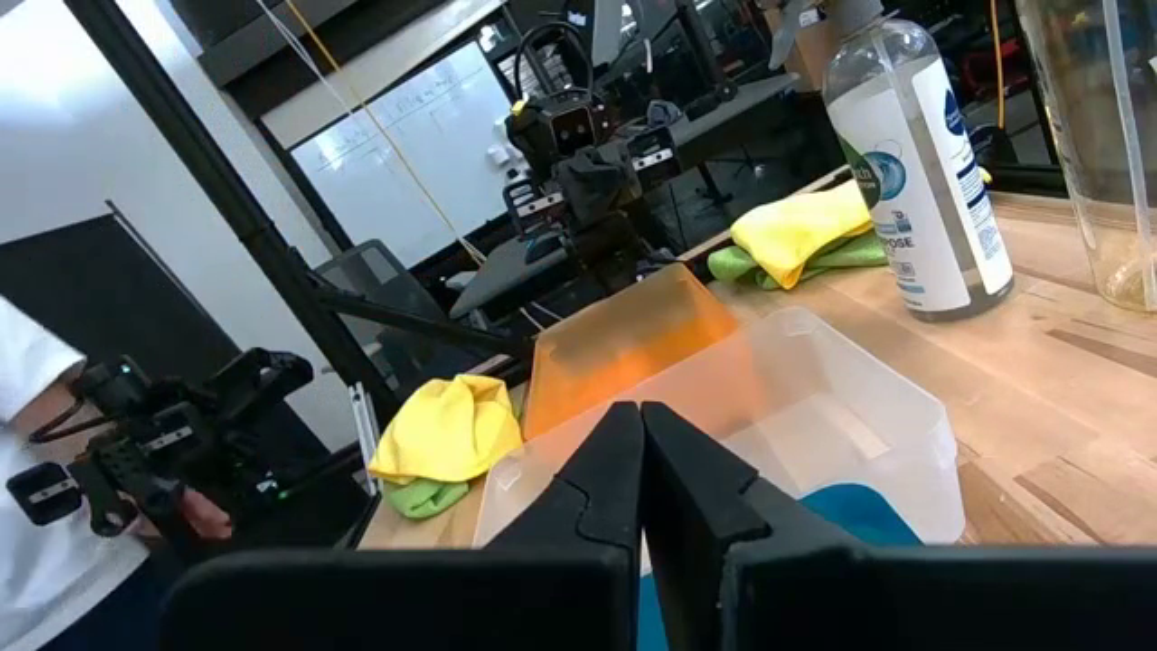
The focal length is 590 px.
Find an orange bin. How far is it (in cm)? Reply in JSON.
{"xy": [644, 328], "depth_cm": 59.3}
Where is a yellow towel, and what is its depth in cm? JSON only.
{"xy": [452, 433], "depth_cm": 60.6}
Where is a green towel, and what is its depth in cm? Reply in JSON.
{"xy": [423, 498], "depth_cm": 58.3}
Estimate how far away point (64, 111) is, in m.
2.64
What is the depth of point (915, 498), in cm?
26.1
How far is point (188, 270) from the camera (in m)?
2.92
